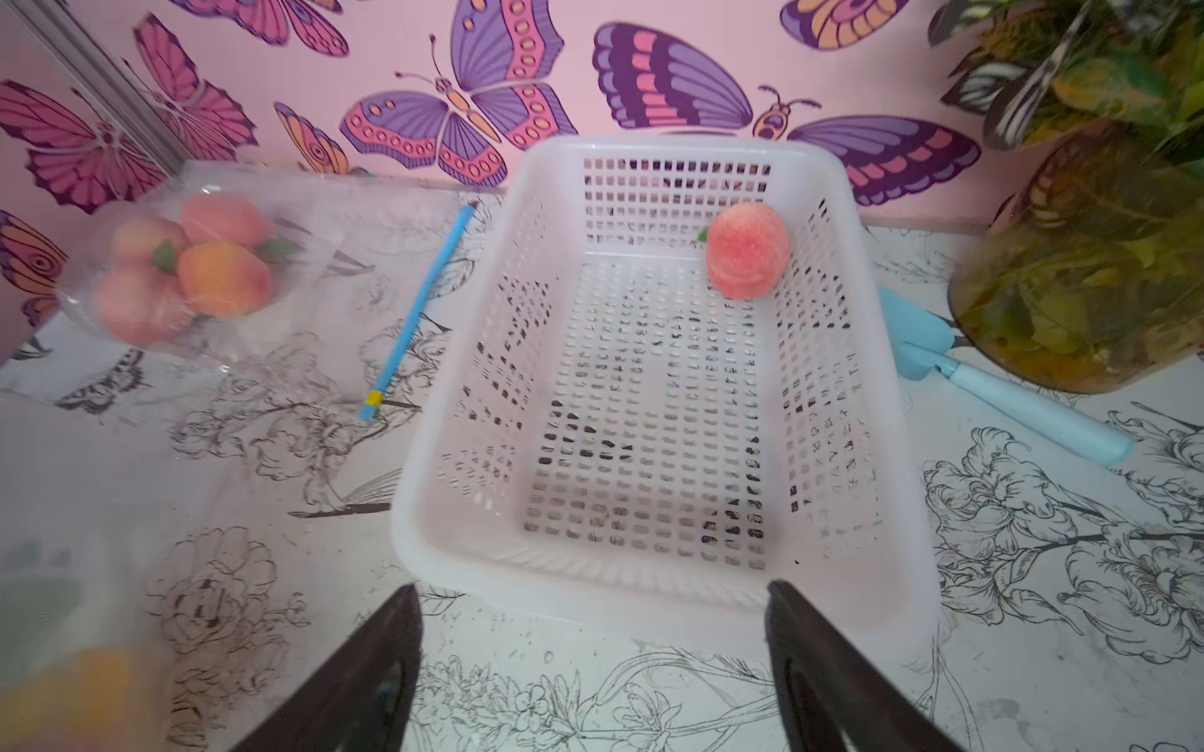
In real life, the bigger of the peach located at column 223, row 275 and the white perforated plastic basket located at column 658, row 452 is the white perforated plastic basket.
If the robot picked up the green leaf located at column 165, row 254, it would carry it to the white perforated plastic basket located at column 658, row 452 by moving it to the right in the frame.
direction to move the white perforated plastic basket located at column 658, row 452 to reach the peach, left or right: left
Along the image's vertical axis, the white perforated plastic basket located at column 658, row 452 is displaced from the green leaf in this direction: down.
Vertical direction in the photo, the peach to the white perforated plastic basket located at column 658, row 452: down.
